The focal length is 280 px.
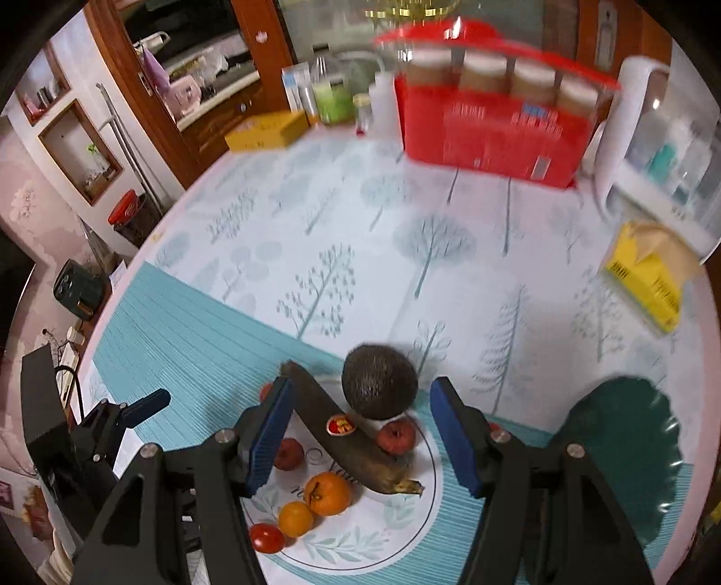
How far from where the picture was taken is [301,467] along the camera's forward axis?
219 mm

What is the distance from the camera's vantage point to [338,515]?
194 mm

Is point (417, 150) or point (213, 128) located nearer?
point (417, 150)

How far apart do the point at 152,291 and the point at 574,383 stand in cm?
58.8

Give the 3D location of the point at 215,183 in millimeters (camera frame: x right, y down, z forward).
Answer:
(-304, -262, 471)

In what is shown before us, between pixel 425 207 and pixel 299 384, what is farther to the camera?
pixel 425 207

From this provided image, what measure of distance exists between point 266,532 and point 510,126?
522 mm

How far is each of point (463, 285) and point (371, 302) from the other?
100mm

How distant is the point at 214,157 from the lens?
111.9 cm

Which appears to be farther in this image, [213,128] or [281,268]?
[213,128]

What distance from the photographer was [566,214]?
300mm

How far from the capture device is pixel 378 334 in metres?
0.269

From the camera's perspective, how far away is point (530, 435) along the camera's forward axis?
198mm

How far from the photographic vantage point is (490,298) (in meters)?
0.266

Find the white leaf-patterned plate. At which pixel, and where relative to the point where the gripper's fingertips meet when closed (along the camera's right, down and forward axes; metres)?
(383, 545), offset (0.018, 0.171, 0.046)

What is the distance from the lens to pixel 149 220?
1.027 metres

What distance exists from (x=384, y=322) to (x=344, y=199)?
200 millimetres

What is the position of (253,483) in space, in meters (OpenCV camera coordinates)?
(-0.030, 0.049, 0.061)
